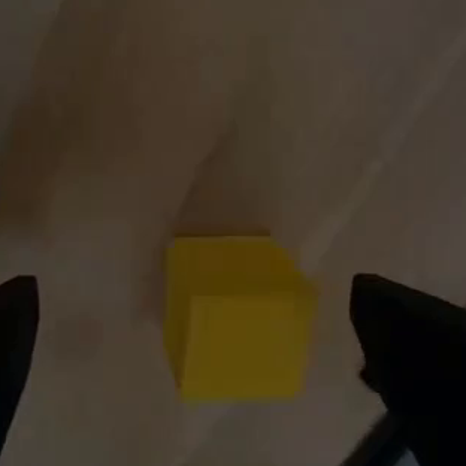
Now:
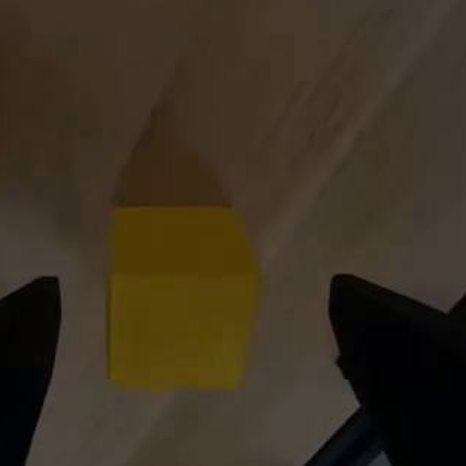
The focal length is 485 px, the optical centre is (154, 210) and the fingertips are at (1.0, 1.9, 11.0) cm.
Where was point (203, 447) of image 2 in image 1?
[245, 460]
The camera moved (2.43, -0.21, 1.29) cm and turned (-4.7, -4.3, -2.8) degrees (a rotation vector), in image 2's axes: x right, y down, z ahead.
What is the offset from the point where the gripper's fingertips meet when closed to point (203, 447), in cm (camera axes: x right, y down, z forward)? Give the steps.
Same point in image 1: (245, 460)
Lens distortion: small
With the camera's turn undone = (245, 460) rotated by (4.7, 4.3, 2.8) degrees = (268, 420)
Shift in x = 268 − 203 = 65 px
Pixels from centre = 268 − 154 = 114 px
Depth = (focal length × move right − pixels from centre × move ahead) / shift = (485 × 2.43 − 114 × 1.29) / 65 = (1178.55 − 147.06) / 65 = 1031.49 / 65 = 15.9 cm
Right of the camera = (x − centre x) × depth / focal length = (203 − 154) × 15.9 / 485 = 1.6 cm
Down from the camera = (y − centre y) × depth / focal length = (447 − 210) × 15.9 / 485 = 7.8 cm
Offset = (right, down, depth) − fingertips = (1.6, 7.8, 15.9) − (1.0, 1.9, 11.0) = (0.6, 5.9, 4.9) cm
Is that point where the fingertips would close? no
